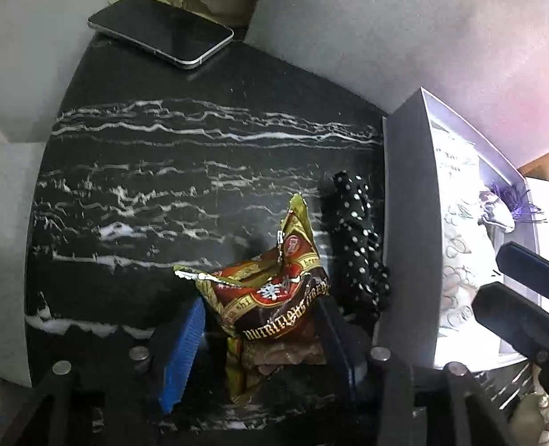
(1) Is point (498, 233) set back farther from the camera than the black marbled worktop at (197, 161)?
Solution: Yep.
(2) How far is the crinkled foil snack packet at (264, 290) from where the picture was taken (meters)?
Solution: 0.123 m.
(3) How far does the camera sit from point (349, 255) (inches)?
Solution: 7.5 in.
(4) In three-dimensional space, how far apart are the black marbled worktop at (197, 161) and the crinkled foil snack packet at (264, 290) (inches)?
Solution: 4.4 in.
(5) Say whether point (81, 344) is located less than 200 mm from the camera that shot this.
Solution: Yep.
